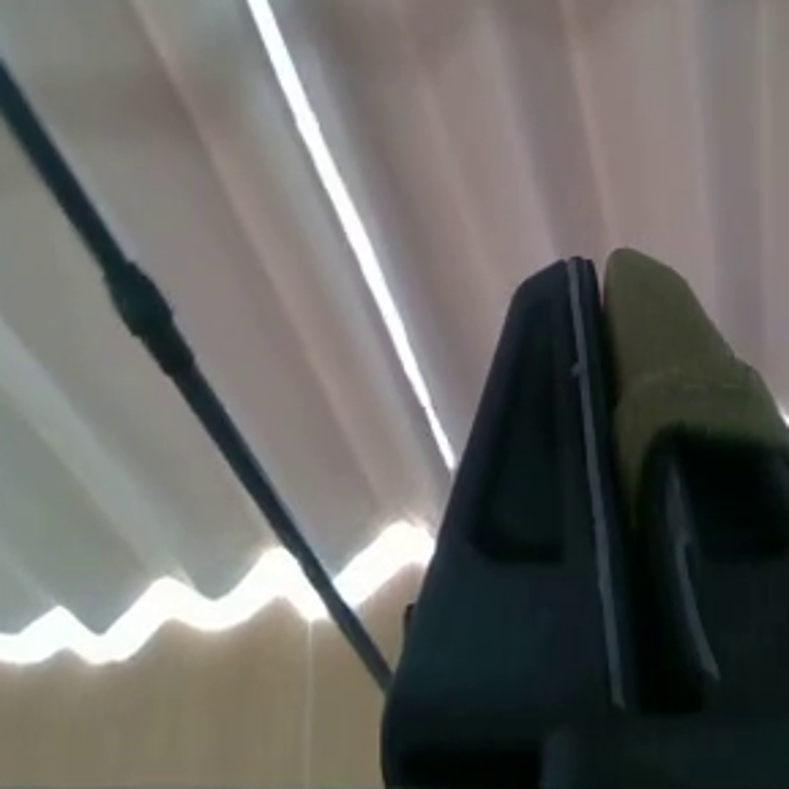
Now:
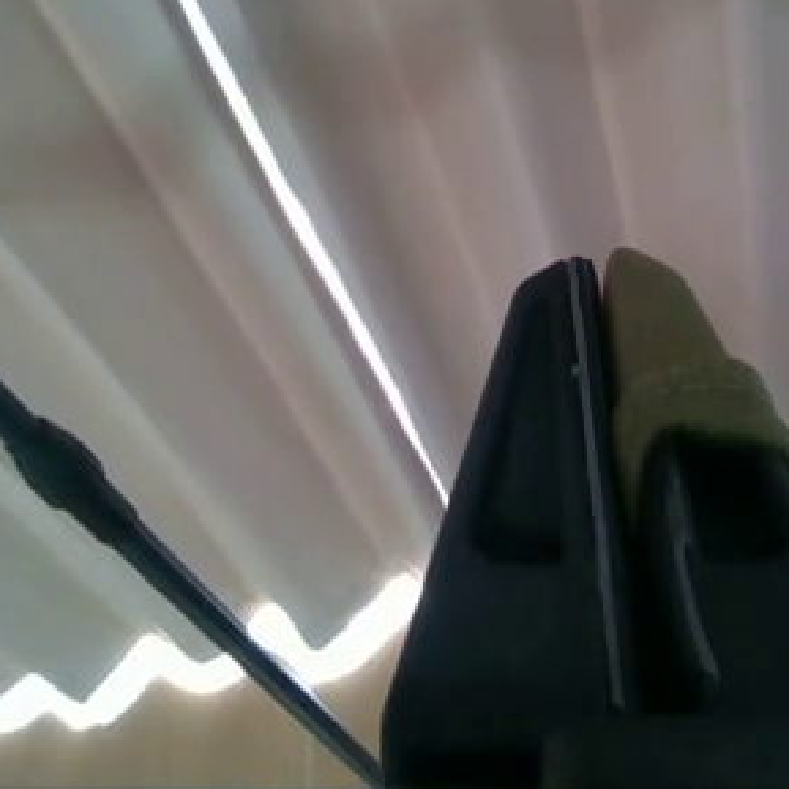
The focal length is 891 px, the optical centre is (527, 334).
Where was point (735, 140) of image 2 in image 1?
[688, 107]
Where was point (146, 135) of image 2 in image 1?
[203, 87]
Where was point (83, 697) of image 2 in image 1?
[101, 630]
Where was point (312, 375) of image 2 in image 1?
[328, 310]
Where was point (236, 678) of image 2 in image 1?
[244, 617]
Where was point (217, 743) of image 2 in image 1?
[224, 675]
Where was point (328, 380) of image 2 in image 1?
[342, 316]
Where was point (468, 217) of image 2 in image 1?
[465, 168]
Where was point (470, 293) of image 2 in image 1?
[466, 244]
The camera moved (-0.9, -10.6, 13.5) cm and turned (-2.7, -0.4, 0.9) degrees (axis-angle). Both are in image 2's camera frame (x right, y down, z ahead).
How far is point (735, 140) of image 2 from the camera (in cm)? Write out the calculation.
Same point in image 1: (688, 107)
Lens distortion: small
Without the rotation = (688, 107) rotated by (2.7, 0.4, -0.9) degrees = (693, 59)
Disparity in y = 59 - 140 = -81 px
Pixels from centre = 59 - 334 = -275 px
Depth = (focal length × move down - pixels from centre × move ahead) / disparity = (891 × (-10.6) - (-275) × 13.5) / (-81) = (-9444.6 - (-3712.5)) / (-81) = -5732.1 / (-81) = 70.8 cm
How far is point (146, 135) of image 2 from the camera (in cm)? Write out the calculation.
Same point in image 1: (203, 87)
Lens distortion: small
Without the rotation = (203, 87) rotated by (2.7, 0.4, -0.9) degrees = (201, 47)
Disparity in y = 47 - 135 = -88 px
Pixels from centre = 47 - 334 = -287 px
Depth = (focal length × move down - pixels from centre × move ahead) / disparity = (891 × (-10.6) - (-287) × 13.5) / (-88) = (-9444.6 - (-3874.5)) / (-88) = -5570.1 / (-88) = 63.3 cm
